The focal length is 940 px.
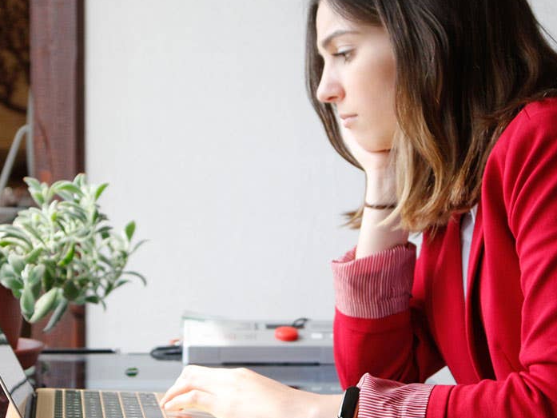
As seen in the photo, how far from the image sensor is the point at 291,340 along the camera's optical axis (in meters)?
1.44

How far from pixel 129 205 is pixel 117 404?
117cm

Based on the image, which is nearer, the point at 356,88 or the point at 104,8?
the point at 356,88

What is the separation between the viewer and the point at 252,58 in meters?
2.10

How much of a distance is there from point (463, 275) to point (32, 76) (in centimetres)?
142

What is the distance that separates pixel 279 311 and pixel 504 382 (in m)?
1.30

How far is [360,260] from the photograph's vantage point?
3.79 feet

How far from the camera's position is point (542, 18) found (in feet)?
6.50

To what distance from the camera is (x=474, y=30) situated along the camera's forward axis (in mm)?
1039

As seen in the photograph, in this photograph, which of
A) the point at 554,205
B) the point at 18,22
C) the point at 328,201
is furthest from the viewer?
the point at 18,22

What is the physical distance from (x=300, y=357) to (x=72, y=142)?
956 millimetres

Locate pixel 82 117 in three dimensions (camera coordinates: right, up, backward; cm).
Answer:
(-45, 21, -215)

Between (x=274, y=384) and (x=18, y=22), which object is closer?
(x=274, y=384)

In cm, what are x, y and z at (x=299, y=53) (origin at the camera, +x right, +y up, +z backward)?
(5, 34, -209)

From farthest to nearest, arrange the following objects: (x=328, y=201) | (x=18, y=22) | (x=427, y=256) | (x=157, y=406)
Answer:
1. (x=18, y=22)
2. (x=328, y=201)
3. (x=427, y=256)
4. (x=157, y=406)

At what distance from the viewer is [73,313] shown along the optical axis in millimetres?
2156

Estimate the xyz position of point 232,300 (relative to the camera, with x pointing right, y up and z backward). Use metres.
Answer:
(-0.10, -0.20, -2.13)

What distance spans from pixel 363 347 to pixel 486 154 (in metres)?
0.30

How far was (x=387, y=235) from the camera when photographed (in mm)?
1172

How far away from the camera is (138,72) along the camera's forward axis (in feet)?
7.00

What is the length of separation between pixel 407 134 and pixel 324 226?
104 centimetres

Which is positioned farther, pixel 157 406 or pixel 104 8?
pixel 104 8

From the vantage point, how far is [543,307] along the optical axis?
2.72ft
